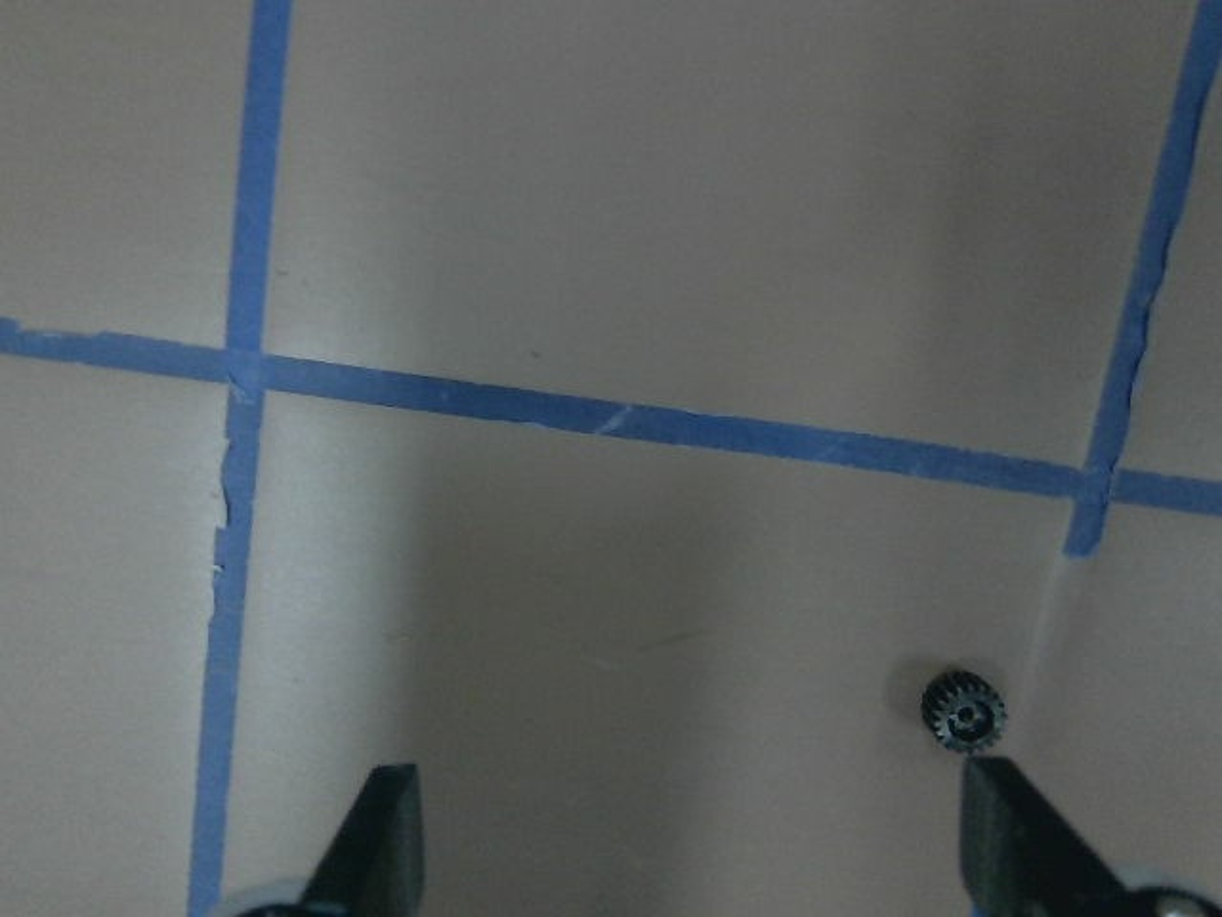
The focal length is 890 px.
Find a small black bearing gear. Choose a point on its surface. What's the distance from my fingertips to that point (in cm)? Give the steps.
Where the fingertips would meet: at (684, 779), depth ≈ 16.0 cm
Small black bearing gear: at (963, 711), depth ≈ 26.1 cm
Forward = object depth − fingertip depth = 26.1 − 16.0 = 10.1 cm
Right of the fingertips ≈ 9.0 cm
Down from the fingertips ≈ 1.6 cm
Total distance = √(forward² + right² + down²) = √(10.1² + 9.0² + 1.6²) = 13.6 cm
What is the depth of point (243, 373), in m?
0.25
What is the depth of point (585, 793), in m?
0.27
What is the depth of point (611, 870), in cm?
27.3
